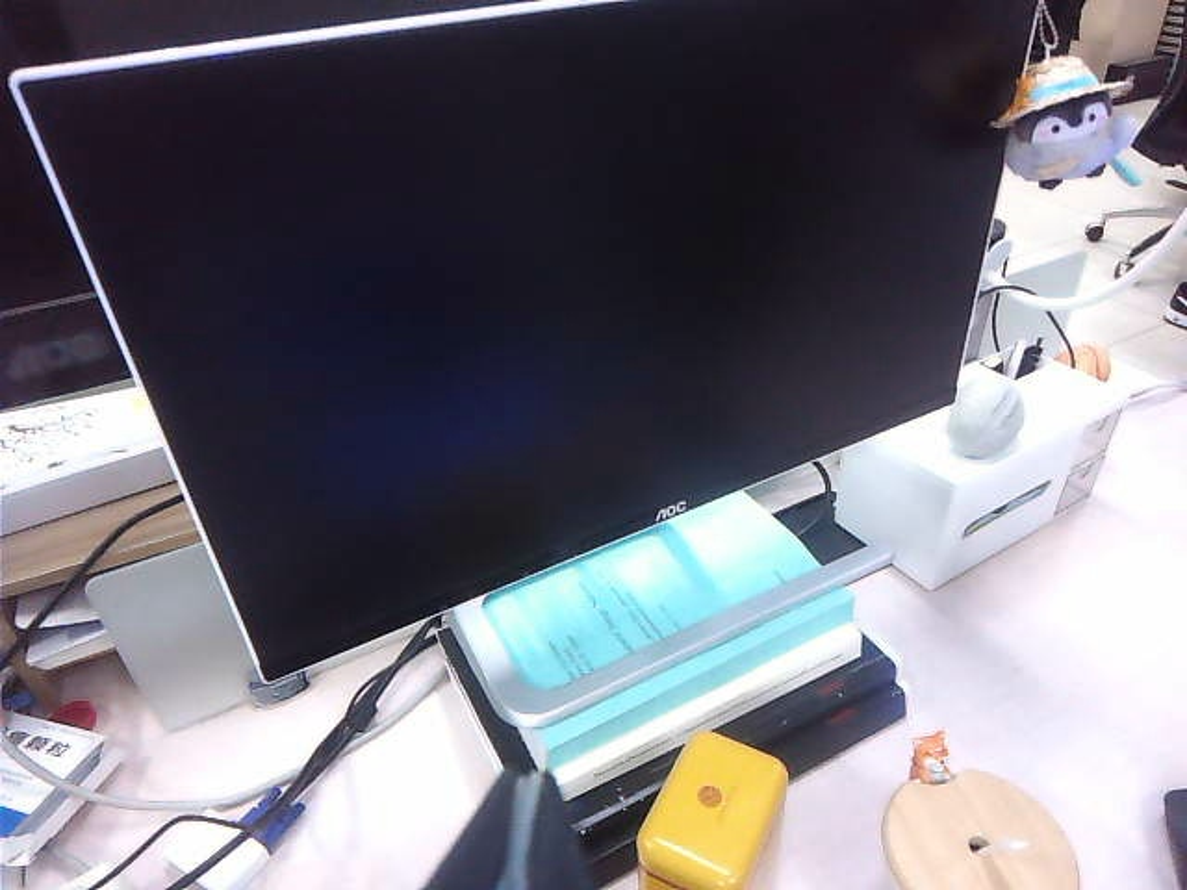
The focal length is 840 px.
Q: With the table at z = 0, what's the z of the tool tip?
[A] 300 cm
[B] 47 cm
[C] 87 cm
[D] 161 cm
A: B
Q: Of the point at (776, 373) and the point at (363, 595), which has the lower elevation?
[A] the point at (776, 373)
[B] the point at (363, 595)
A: B
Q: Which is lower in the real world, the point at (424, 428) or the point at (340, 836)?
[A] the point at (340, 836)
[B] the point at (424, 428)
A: A
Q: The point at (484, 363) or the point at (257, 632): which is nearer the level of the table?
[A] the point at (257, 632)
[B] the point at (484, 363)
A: A
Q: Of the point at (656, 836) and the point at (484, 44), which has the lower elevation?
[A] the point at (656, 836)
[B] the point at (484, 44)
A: A
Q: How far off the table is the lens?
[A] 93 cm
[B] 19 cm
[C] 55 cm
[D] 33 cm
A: C
